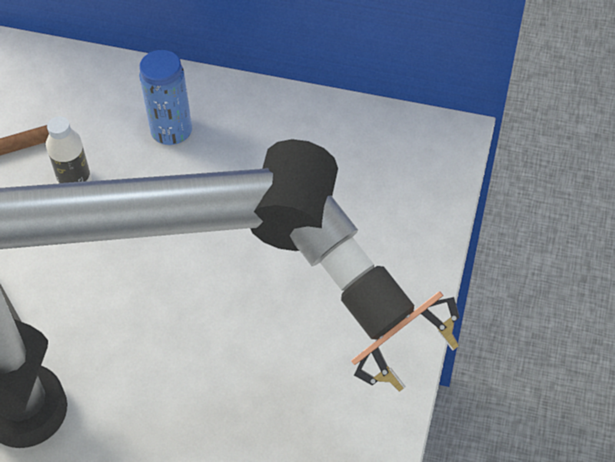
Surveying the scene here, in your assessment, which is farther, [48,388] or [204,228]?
[48,388]

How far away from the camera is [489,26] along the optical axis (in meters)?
1.540

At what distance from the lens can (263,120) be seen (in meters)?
1.687

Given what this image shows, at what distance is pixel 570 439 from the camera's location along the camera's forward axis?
2.331 meters

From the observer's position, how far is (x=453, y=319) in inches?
44.08

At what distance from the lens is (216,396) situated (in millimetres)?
1425

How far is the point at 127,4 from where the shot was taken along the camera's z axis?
1691mm

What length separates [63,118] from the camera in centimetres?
153.1

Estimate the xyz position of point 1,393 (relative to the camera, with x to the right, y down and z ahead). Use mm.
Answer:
(-349, 186, 1277)

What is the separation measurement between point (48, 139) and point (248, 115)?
312 mm

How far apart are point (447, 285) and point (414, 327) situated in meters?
0.081

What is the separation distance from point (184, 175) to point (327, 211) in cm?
14.9

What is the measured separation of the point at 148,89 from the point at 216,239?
23.0 centimetres

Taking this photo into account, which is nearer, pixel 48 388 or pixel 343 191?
pixel 48 388

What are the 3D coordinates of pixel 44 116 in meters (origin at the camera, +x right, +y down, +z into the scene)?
(-0.399, -0.173, 1.697)

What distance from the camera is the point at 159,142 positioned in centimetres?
165.5

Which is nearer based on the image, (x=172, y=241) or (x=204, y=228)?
(x=204, y=228)

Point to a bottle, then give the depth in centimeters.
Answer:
(66, 152), 154.0 centimeters
